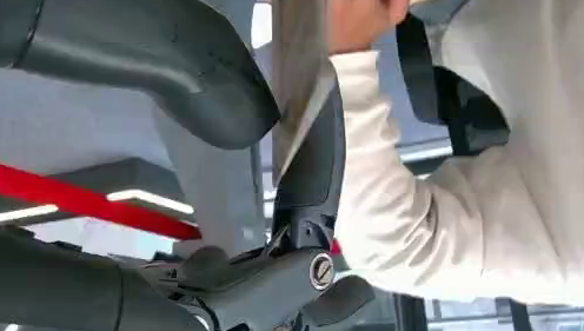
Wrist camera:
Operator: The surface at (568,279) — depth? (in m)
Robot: 0.574
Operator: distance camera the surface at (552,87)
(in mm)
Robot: 641
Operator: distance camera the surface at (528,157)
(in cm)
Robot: 63.0
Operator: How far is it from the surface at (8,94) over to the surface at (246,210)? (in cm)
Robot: 134.4
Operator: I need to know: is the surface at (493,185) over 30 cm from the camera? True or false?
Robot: true
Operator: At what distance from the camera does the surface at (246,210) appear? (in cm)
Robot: 125.6
